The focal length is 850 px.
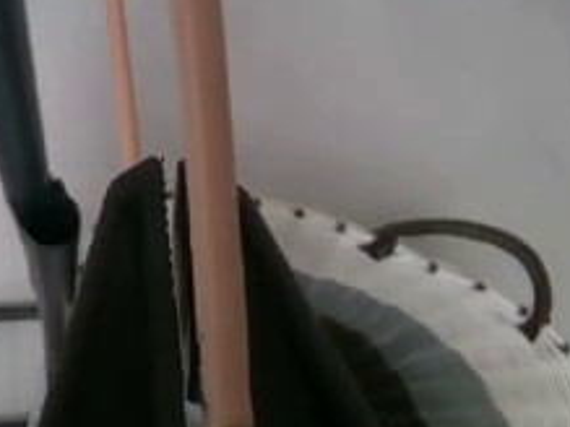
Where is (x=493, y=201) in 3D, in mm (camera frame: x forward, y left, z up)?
(1250, -275, 16)

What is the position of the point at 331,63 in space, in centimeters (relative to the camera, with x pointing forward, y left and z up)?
(124.4, -5.9, 21.3)

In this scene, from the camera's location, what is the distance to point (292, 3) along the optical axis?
1.25m

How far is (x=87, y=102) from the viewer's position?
44.99 inches

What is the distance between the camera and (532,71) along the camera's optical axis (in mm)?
1315

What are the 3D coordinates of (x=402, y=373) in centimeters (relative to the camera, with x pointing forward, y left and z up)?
(94.3, -11.7, -17.1)

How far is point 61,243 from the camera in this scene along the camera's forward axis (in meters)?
0.34

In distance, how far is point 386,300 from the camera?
2.616 feet

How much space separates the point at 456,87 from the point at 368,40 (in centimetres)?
14.2

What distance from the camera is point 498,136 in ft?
4.19

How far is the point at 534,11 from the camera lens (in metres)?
1.34

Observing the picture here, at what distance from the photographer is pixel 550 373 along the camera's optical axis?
716mm

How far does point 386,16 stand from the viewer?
128.5cm

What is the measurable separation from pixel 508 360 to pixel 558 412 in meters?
0.05
